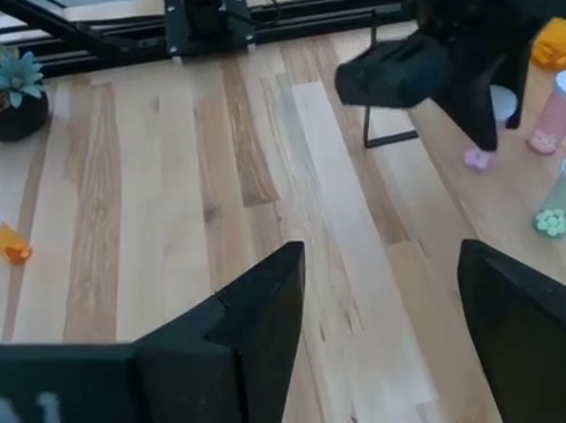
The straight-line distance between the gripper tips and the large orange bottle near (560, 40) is 13.7 in.
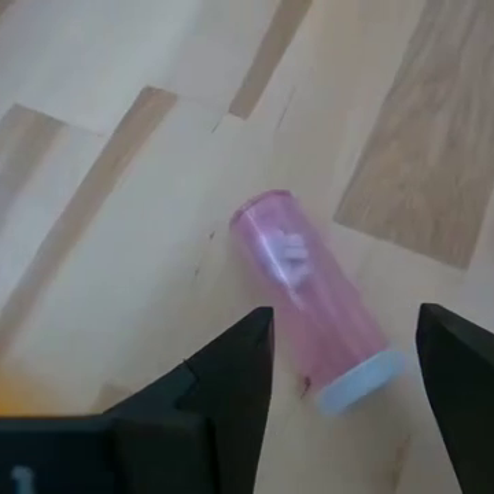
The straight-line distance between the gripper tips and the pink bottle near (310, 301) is 1.1 in.
